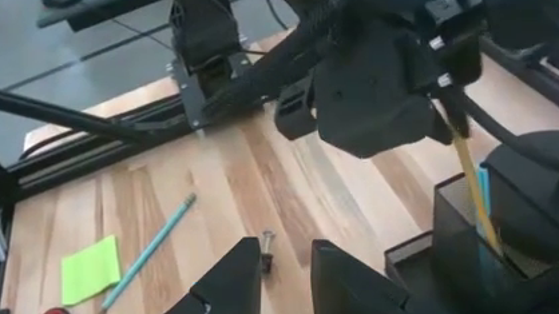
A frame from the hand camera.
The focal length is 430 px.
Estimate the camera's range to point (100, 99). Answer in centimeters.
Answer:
Around 239.8 cm.
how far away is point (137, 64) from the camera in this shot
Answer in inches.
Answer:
The camera is 101.9 in from point (137, 64).
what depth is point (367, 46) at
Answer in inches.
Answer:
About 9.0 in.
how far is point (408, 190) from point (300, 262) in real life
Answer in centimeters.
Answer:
That's roughly 15.1 cm.
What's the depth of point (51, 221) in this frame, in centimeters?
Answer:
Roughly 58.8 cm from the viewpoint.
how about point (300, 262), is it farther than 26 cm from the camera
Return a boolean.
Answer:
True
